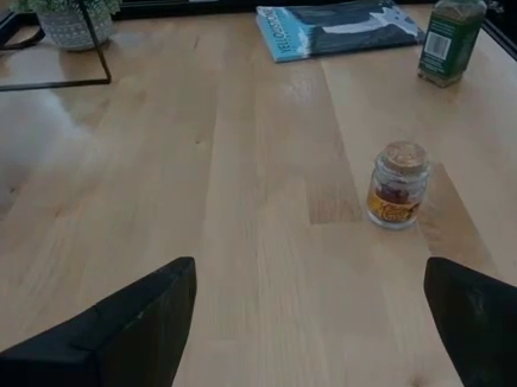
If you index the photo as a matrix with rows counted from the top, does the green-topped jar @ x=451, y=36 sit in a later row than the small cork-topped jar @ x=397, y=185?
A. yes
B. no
B
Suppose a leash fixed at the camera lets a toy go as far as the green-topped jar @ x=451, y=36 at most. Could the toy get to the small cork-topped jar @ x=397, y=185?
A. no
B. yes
B
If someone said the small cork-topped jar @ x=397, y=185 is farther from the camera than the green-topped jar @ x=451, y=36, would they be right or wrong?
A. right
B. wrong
B
